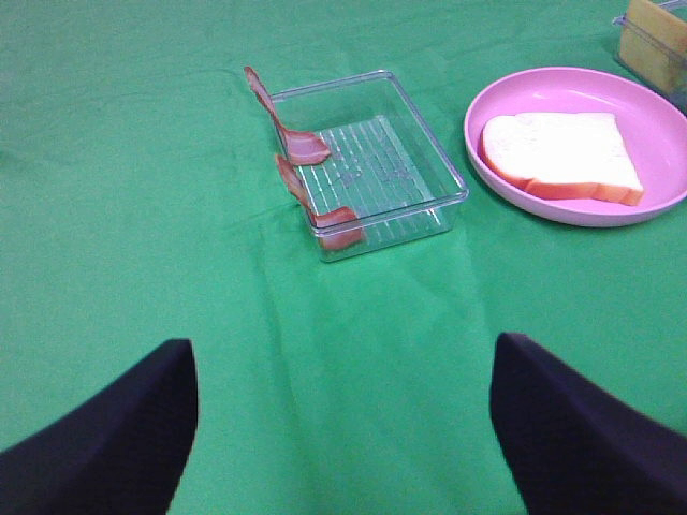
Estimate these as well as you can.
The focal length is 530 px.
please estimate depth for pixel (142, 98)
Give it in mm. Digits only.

609

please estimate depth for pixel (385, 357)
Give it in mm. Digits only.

389

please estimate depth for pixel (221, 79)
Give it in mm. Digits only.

629

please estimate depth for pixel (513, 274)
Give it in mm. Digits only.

433

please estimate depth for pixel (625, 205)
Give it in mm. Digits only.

471

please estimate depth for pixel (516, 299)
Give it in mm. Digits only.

417

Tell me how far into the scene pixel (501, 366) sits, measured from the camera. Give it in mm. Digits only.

113

